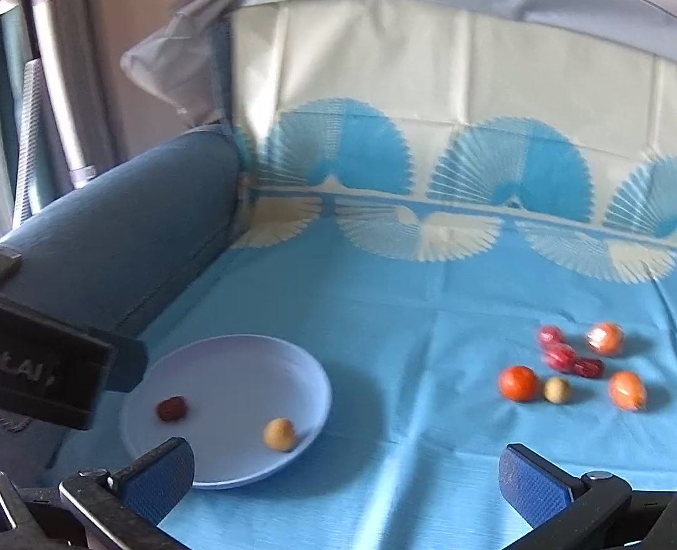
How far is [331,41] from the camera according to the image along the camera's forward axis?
725mm

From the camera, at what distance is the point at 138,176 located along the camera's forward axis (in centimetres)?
63.0

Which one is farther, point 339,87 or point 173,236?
point 339,87

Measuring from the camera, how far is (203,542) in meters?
0.314

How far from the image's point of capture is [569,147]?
68.1 centimetres

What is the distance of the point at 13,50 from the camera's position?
746mm

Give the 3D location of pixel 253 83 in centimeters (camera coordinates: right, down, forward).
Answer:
(-15.1, -34.6, 78.8)

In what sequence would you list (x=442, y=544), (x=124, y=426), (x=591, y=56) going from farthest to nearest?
(x=591, y=56)
(x=124, y=426)
(x=442, y=544)

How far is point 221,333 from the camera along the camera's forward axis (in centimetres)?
54.2

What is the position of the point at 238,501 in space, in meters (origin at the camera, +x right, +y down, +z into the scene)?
(-0.083, 0.182, 0.345)

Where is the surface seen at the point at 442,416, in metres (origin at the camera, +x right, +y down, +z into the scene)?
(0.096, 0.129, 0.415)

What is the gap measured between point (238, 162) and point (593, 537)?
2.636 feet

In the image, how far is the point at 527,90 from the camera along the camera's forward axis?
0.672m

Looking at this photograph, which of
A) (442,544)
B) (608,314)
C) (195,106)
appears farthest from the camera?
(195,106)

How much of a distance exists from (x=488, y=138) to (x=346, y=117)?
233 millimetres

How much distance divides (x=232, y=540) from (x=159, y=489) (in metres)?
0.266

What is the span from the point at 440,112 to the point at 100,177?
533 mm

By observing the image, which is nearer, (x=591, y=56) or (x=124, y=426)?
(x=124, y=426)

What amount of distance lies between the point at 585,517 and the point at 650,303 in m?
0.600

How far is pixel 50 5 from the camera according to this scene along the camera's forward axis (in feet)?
2.268

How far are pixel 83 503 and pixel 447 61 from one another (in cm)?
76.4

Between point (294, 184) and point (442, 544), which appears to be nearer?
point (442, 544)

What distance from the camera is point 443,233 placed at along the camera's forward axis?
0.727 m
